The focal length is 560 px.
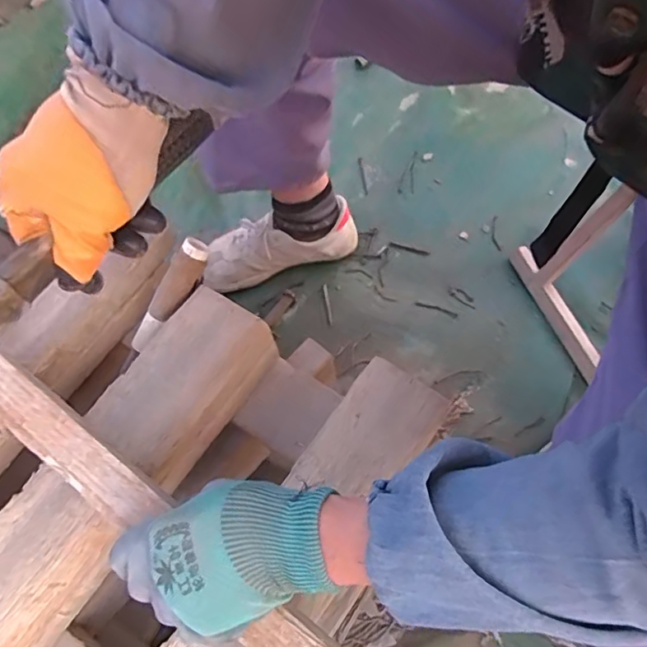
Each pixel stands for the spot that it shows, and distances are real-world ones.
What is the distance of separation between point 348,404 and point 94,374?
0.29 m

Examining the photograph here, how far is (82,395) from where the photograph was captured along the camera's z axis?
61.0 centimetres

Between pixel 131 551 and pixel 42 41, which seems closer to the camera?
pixel 131 551

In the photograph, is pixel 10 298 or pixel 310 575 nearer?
pixel 310 575

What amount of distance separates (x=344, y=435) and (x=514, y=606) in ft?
0.85

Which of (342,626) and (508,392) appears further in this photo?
(508,392)

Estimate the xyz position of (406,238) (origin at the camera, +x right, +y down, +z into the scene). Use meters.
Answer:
(0.135, -0.127, 0.918)

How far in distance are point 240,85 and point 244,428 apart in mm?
330

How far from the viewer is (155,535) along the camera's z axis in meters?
0.34

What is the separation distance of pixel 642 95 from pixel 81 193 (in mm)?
306

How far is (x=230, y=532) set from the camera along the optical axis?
0.34 meters

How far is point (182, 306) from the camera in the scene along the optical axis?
22.16 inches

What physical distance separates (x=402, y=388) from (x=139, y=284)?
30.2cm

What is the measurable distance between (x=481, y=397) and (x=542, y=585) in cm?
54.7

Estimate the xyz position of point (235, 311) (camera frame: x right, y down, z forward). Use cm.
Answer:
(-8.3, -0.7, 55.2)

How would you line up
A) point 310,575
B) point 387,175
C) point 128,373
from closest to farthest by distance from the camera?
point 310,575 < point 128,373 < point 387,175

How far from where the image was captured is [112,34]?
33.4cm

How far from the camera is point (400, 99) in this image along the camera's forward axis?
100.7 cm

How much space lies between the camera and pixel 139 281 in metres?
0.61

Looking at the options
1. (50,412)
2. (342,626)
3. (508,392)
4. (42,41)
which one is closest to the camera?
(50,412)

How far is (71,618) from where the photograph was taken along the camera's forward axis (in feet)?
1.59

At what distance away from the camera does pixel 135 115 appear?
36.0 cm

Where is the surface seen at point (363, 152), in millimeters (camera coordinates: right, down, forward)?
(70, -269, 979)
